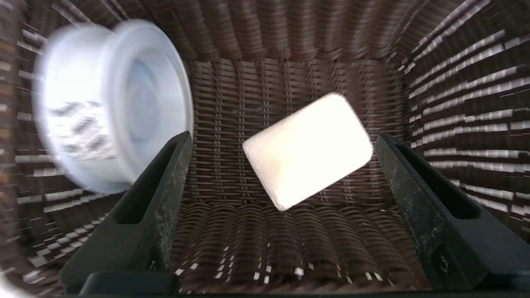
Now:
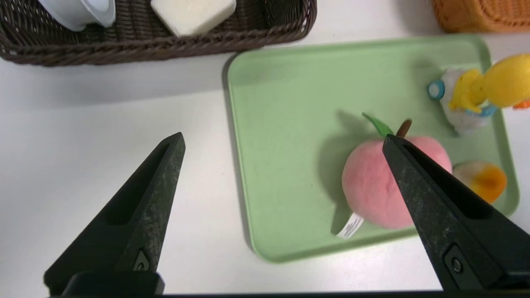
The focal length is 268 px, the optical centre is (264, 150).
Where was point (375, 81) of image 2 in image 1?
out of view
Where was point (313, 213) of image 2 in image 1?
out of view
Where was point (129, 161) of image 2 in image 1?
out of view
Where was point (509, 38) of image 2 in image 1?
out of view
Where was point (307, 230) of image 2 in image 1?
out of view
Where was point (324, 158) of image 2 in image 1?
out of view
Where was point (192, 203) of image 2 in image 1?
out of view
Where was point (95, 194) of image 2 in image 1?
out of view
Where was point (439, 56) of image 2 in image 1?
out of view
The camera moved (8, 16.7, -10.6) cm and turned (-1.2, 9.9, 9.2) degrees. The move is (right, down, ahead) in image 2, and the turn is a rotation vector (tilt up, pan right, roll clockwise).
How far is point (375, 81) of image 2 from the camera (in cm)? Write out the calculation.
In image 1: out of view, so can't triangulate
Depth by eye ~ 37.5 cm
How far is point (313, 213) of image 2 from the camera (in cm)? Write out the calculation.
In image 1: out of view, so can't triangulate
Depth by eye ~ 34.5 cm
